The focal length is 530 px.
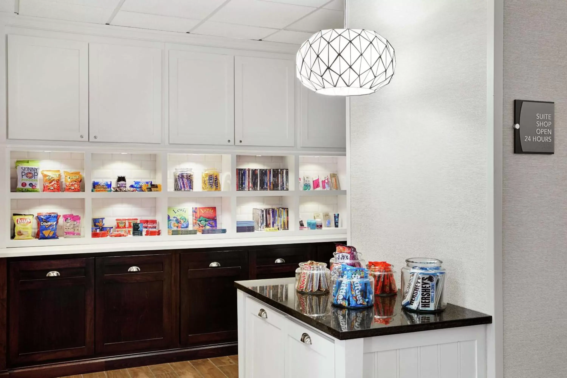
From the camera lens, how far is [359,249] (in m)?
2.91

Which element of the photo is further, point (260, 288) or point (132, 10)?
point (132, 10)

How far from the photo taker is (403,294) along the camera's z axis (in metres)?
2.17

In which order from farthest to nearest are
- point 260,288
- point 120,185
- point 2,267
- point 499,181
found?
1. point 120,185
2. point 2,267
3. point 260,288
4. point 499,181

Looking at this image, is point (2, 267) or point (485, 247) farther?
point (2, 267)

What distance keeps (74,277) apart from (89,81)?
4.95 feet

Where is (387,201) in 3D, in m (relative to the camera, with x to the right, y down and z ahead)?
(0.53, 0.06, 2.70)

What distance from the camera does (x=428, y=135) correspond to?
2.41 m

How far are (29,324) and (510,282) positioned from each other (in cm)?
324

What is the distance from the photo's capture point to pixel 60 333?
3836mm

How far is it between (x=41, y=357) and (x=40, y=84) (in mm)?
2014

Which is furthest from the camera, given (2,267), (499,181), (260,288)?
(2,267)

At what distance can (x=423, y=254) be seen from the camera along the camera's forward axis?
2438 millimetres

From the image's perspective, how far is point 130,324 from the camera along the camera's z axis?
13.2ft

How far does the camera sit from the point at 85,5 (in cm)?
367

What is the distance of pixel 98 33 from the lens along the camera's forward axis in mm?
4133

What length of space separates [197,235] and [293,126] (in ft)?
4.28

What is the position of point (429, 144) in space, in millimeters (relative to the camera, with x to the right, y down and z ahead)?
(663, -204, 2402)

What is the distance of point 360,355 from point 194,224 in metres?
3.11

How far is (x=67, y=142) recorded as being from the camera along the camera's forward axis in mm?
4078

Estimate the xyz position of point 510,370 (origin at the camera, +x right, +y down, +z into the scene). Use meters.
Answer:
(0.90, 0.72, 2.08)

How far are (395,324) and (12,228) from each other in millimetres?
3390
